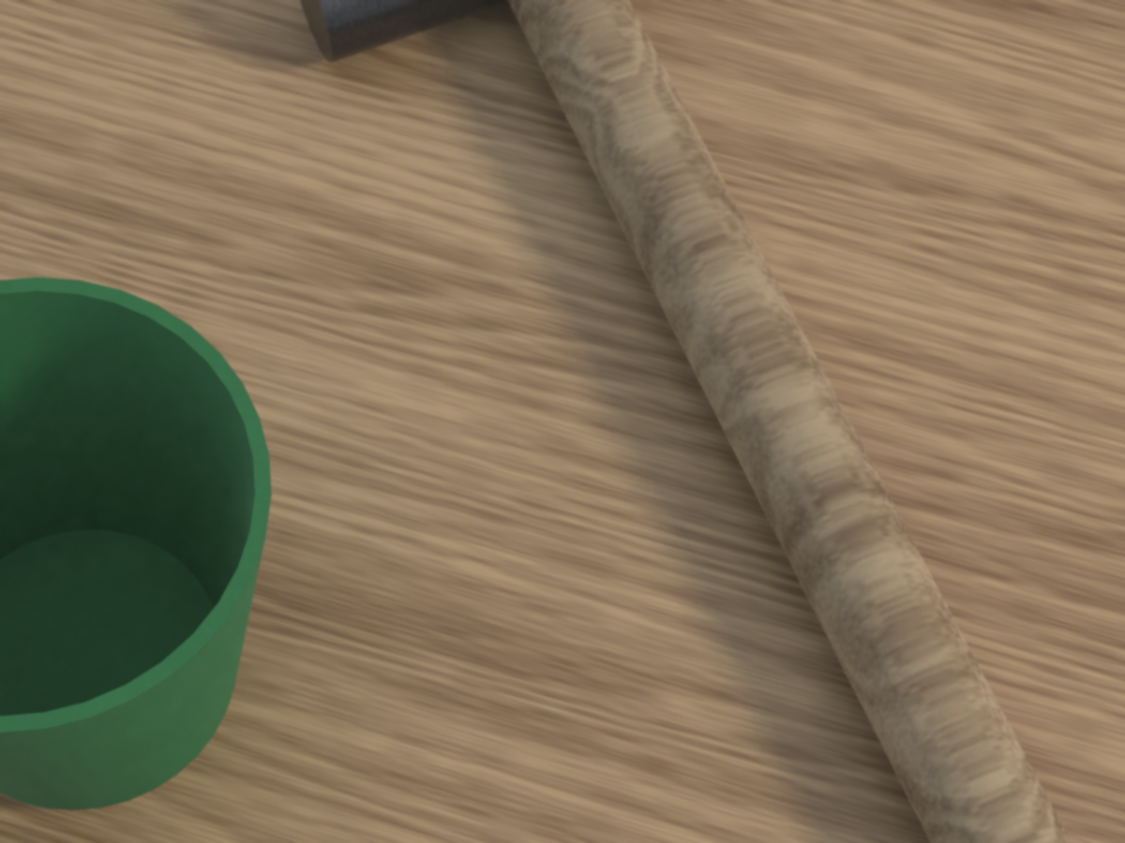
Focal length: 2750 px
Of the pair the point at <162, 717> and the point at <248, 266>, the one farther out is the point at <248, 266>.
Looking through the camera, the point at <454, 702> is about 57 centimetres away.
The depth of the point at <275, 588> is 58 centimetres.
